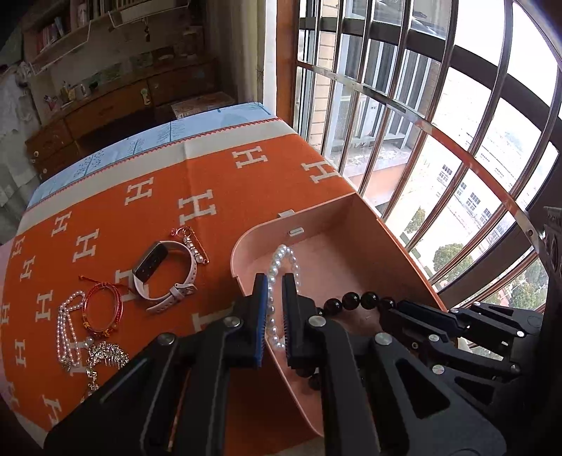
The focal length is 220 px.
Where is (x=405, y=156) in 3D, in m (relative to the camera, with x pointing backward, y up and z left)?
(-1.467, 0.513, -1.049)

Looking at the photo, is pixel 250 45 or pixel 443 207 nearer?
pixel 443 207

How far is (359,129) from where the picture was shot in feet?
4.23

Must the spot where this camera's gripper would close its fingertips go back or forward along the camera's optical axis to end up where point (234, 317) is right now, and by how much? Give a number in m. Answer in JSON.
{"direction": "back", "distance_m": 0.050}

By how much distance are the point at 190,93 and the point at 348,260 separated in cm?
104.8

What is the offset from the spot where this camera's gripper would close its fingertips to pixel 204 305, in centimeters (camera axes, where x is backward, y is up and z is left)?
(-4.3, -4.1, 6.2)

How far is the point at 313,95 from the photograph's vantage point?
0.70 m

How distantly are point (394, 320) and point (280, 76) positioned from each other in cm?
87.4

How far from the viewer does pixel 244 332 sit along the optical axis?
0.07m

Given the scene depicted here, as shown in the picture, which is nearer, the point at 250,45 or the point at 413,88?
the point at 250,45

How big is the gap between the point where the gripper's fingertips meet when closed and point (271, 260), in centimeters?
5.4

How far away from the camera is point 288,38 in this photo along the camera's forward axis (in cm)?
60.0

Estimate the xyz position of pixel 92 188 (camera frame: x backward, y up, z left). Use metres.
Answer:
(-0.276, 0.055, 0.323)

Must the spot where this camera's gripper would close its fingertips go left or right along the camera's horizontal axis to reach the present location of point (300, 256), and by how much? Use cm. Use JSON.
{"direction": "right", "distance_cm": 2.4}

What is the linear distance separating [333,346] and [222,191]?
0.766 feet

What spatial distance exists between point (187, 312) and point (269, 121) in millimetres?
359

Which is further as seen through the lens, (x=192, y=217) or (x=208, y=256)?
(x=192, y=217)

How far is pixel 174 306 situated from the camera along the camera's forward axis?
0.561ft

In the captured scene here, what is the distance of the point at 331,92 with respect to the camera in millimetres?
593

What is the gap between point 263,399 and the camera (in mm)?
124

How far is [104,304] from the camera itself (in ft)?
0.53

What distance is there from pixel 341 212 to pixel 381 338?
0.511 ft

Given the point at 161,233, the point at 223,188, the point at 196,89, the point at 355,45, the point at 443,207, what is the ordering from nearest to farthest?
the point at 161,233, the point at 223,188, the point at 443,207, the point at 355,45, the point at 196,89

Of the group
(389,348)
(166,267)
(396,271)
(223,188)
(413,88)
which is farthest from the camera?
(413,88)

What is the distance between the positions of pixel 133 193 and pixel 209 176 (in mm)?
120

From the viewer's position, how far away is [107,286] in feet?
0.56

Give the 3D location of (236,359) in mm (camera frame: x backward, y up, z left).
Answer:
(-63, -49, 13)
